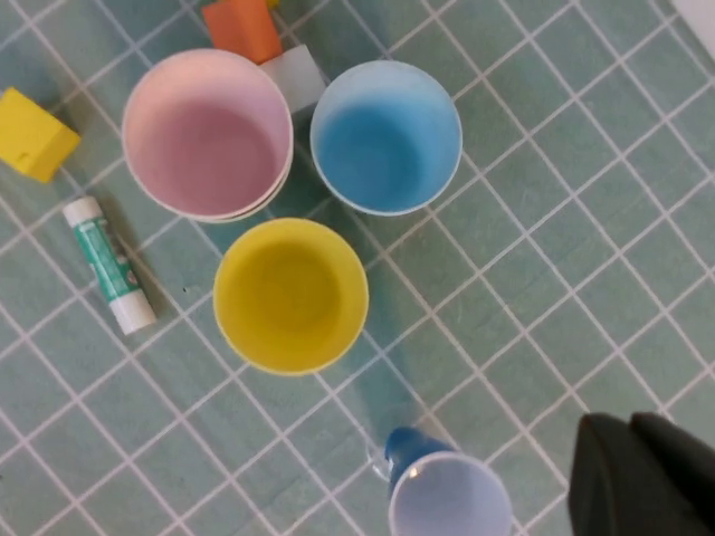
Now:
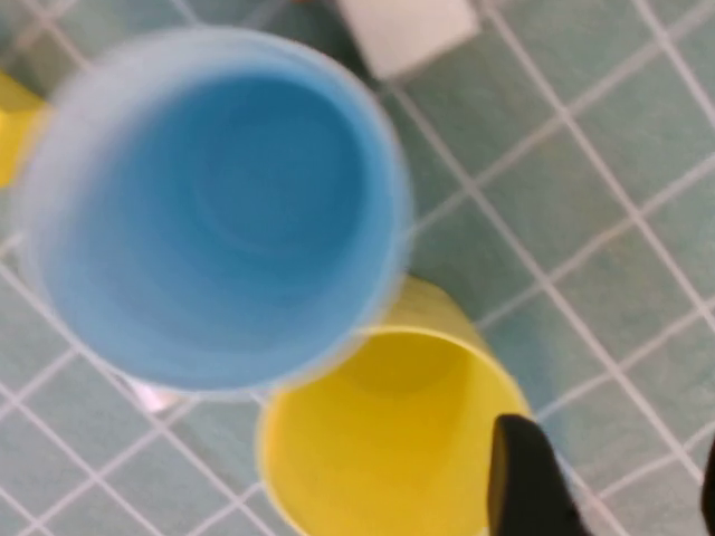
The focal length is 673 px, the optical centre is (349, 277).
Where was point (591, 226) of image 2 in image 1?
[410, 220]
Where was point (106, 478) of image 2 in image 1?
[82, 398]
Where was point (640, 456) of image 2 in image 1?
[453, 376]
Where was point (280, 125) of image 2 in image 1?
[227, 148]
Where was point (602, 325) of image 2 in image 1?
[422, 284]
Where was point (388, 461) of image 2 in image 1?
[286, 351]
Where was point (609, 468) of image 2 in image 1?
[434, 386]
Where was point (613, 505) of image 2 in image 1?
[439, 414]
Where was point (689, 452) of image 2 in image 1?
[484, 374]
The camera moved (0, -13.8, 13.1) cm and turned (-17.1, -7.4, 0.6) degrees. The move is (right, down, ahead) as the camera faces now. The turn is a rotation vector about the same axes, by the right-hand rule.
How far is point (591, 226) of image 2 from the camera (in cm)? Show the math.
Same point in image 1: (410, 220)
Lens distortion: small
Corrected for the turn = (410, 220) rotated by (17.1, 7.4, -0.6) degrees = (506, 1)
Disparity in y = 1 - 226 = -225 px
Pixels from centre = 1 - 277 = -276 px
Depth = (focal length * move down - pixels from centre * move ahead) / disparity = (673 * (-13.8) - (-276) * 13.1) / (-225) = (-9287.4 - (-3615.6)) / (-225) = -5671.8 / (-225) = 25.2 cm
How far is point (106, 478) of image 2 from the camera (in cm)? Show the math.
Same point in image 1: (82, 398)
Lens distortion: small
Corrected for the turn = (82, 398) rotated by (17.1, 7.4, -0.6) degrees = (181, 197)
Disparity in y = 197 - 478 = -281 px
Pixels from centre = 197 - 277 = -80 px
Depth = (focal length * move down - pixels from centre * move ahead) / disparity = (673 * (-13.8) - (-80) * 13.1) / (-281) = (-9287.4 - (-1048)) / (-281) = -8239.4 / (-281) = 29.3 cm
